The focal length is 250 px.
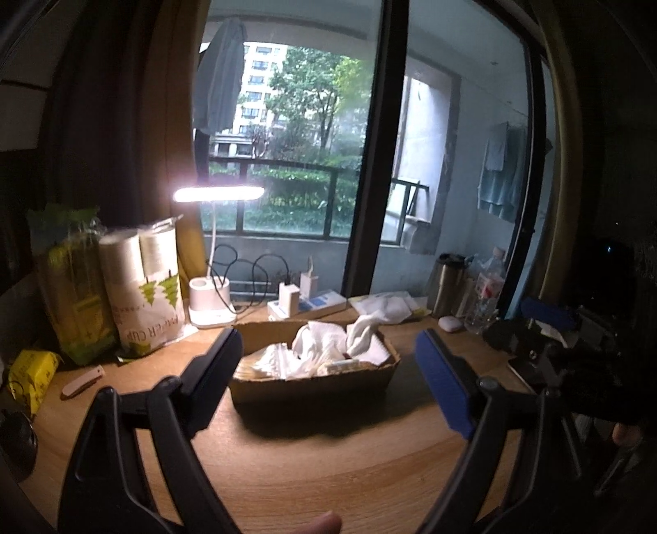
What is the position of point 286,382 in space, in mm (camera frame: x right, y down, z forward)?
(-53, 155, 303)

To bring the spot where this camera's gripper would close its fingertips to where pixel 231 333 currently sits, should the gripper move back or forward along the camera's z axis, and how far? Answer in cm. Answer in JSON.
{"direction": "back", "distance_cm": 2.3}

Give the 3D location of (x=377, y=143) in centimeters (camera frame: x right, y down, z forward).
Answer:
(13.9, -32.7, 61.4)

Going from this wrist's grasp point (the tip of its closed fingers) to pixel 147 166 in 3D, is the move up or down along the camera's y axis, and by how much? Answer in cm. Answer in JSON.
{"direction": "up", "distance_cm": 22.5}

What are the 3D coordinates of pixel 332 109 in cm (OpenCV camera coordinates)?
(1.8, -43.7, 60.9)

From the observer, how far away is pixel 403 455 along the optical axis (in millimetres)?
257

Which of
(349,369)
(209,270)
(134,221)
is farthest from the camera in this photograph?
(209,270)

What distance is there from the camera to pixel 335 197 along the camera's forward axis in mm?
712

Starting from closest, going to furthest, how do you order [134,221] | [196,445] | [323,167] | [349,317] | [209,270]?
[196,445]
[134,221]
[209,270]
[349,317]
[323,167]

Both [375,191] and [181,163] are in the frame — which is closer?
[181,163]

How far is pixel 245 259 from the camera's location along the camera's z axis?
2.289ft

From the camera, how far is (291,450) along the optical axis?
255mm

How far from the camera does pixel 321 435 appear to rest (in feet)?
0.939

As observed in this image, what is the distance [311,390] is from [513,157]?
200.2cm

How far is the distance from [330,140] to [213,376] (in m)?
0.687

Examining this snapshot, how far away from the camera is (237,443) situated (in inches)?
9.82

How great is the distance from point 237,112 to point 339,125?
0.934 feet

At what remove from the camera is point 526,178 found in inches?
33.16

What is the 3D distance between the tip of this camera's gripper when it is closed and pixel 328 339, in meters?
0.297

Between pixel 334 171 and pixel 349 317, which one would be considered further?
pixel 334 171

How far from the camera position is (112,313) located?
0.986ft

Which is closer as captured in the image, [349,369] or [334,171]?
[349,369]

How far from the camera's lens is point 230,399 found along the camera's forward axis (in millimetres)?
317

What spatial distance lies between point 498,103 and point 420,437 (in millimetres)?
1863

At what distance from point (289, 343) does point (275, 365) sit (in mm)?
108

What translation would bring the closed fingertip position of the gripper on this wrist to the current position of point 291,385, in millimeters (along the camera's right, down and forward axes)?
(-46, 126, 179)

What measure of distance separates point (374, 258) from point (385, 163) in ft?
0.910
